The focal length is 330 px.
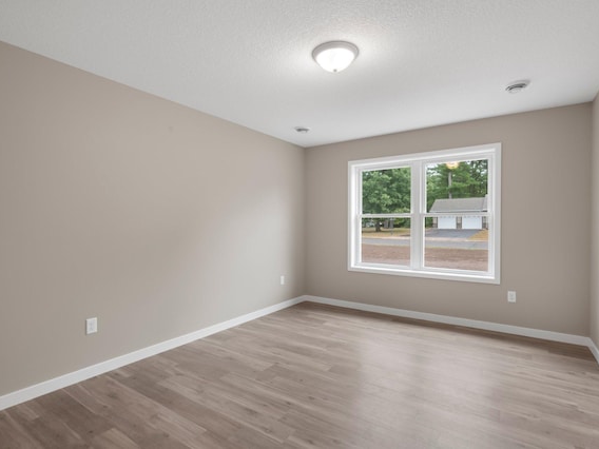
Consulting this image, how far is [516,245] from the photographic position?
378cm

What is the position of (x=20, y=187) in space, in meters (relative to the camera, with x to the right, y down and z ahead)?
(-1.99, -0.27, 2.37)

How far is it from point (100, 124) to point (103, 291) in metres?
1.42

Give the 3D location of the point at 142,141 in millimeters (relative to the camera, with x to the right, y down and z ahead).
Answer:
(-1482, -784, 3145)

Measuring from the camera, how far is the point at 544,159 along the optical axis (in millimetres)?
3616

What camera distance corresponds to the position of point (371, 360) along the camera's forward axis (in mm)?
3071

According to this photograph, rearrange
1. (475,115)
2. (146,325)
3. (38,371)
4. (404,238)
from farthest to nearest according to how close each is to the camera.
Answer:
(404,238) → (475,115) → (146,325) → (38,371)

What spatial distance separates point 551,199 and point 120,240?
4353mm

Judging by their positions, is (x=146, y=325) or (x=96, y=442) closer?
(x=96, y=442)

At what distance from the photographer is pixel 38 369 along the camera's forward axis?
8.04 feet

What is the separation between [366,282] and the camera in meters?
4.85

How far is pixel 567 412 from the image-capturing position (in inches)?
88.3

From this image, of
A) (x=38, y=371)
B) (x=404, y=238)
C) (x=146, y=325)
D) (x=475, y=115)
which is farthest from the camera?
(x=404, y=238)

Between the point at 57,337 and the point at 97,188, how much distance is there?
1.22 meters

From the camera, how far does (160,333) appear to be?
3302 millimetres

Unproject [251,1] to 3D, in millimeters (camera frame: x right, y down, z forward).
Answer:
(-269, -1253, 1870)

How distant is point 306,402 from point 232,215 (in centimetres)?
238

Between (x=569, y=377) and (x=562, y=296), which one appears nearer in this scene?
(x=569, y=377)

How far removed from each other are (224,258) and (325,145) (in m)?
2.45

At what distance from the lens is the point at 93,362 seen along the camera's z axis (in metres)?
2.76

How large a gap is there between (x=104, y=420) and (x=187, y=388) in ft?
1.88

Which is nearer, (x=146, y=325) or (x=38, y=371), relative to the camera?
(x=38, y=371)

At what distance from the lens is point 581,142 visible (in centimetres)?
343
